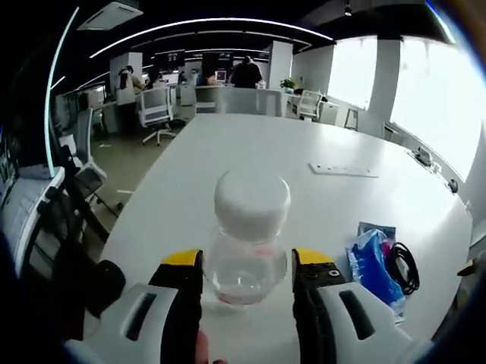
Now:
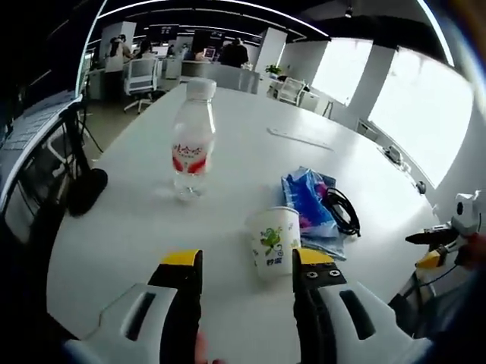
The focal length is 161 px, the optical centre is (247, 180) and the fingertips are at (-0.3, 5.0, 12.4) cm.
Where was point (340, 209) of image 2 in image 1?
[402, 264]
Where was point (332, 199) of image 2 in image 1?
[393, 254]
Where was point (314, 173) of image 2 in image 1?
[379, 233]
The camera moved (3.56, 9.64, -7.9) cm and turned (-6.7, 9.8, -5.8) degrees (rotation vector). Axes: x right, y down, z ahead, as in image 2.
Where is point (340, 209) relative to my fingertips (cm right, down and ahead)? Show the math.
Same point in image 1: (402, 264)
Lens distortion: too large to triangulate
Depth ≈ 30.2 cm
Right of the camera ≈ 20.0 cm
Down from the camera ≈ 6.2 cm
Offset = (right, down, depth) - fingertips = (20.0, 6.2, 30.2) - (-0.3, 5.0, 12.4) = (20.3, 1.2, 17.8) cm
Between the fingers? no
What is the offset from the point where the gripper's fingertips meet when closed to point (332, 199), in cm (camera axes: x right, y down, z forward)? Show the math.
Same point in image 1: (393, 254)
Lens distortion: too large to triangulate
Depth ≈ 31.3 cm
Right of the camera ≈ 18.3 cm
Down from the camera ≈ 4.1 cm
Offset = (right, down, depth) - fingertips = (18.3, 4.1, 31.3) - (-0.3, 5.0, 12.4) = (18.6, -0.9, 18.9) cm
Between the fingers? no
